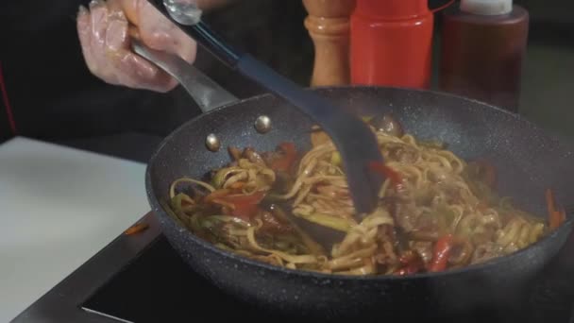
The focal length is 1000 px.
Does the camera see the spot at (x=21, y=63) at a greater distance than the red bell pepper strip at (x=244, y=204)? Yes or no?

Yes.

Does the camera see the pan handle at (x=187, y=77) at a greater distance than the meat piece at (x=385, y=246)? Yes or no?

Yes.

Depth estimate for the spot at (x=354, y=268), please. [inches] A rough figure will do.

Roughly 23 inches.

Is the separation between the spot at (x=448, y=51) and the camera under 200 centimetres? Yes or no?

Yes.

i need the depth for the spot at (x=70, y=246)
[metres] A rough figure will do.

Roughly 0.71 metres.

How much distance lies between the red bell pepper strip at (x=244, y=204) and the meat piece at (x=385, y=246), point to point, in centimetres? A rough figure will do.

Roughly 11 centimetres.

